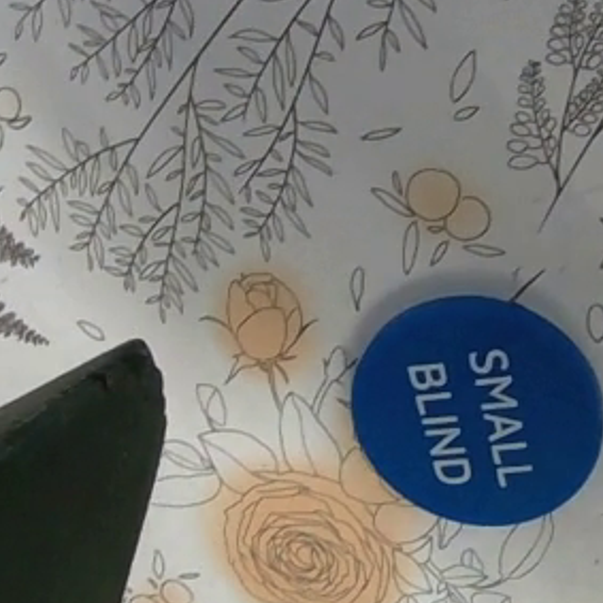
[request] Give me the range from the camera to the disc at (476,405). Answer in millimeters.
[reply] It's about 174 mm away.
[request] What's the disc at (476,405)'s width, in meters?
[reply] I'd say 0.048 m.
